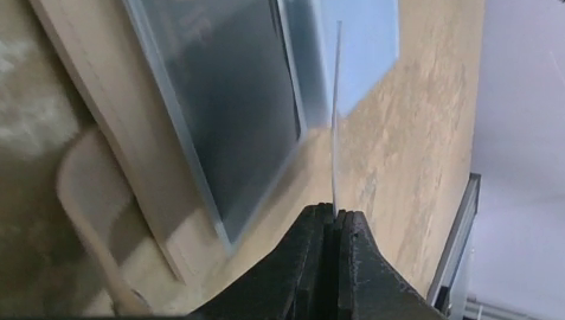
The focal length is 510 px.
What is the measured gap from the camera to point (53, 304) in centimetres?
12.2

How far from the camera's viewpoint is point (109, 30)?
0.112m

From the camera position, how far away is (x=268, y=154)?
17.3cm

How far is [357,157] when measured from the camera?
0.899 ft

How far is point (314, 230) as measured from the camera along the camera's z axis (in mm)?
119

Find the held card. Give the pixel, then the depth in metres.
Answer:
(336, 106), 0.197 metres

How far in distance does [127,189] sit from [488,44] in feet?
1.871

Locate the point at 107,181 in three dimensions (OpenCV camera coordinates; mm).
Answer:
(-40, 5, 125)

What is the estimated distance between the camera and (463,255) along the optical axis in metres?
0.747

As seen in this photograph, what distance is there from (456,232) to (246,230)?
0.551 meters

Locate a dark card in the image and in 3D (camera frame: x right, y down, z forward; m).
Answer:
(232, 82), at (-0.013, -0.022, 0.145)

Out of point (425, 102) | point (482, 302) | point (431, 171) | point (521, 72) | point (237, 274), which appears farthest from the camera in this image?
point (482, 302)

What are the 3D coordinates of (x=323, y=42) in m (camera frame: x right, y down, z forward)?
(0.015, -0.041, 0.175)

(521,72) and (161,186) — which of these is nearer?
(161,186)

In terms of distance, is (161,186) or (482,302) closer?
(161,186)

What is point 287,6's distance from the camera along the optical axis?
0.160 m

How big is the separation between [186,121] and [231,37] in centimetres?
2.6

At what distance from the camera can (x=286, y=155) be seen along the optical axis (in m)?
0.186
